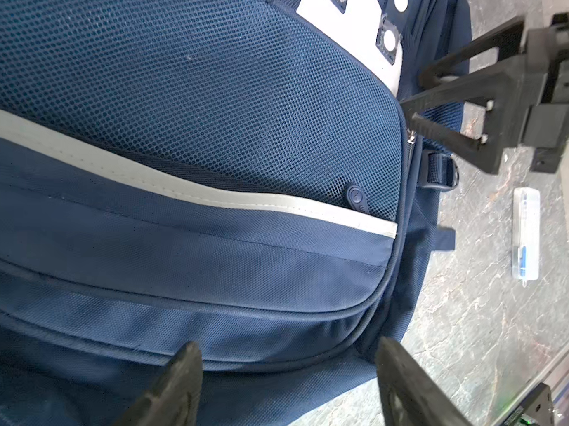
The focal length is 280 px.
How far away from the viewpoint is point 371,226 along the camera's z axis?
0.180 metres

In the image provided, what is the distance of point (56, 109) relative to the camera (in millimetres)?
111

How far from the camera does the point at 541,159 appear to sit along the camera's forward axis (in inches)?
7.03

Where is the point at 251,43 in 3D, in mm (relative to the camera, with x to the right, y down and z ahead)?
(-17, -84, 144)

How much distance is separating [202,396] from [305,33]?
195 mm

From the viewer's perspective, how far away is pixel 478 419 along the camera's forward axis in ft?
1.181

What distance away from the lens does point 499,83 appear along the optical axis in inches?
6.35

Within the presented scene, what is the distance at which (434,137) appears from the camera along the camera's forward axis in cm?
20.4

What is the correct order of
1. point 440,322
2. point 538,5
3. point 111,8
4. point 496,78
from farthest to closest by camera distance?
1. point 538,5
2. point 440,322
3. point 496,78
4. point 111,8

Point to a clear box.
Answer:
(525, 237)

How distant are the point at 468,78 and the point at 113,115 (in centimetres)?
20.4

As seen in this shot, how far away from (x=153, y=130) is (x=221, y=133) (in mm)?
31

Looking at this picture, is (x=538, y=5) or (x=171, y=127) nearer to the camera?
(x=171, y=127)

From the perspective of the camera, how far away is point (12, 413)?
0.368 ft

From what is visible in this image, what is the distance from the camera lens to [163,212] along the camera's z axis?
0.423 feet

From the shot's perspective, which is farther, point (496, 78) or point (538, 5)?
point (538, 5)

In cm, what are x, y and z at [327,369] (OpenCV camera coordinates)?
(2.7, 9.1, 17.5)

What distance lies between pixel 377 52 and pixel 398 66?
0.026 meters
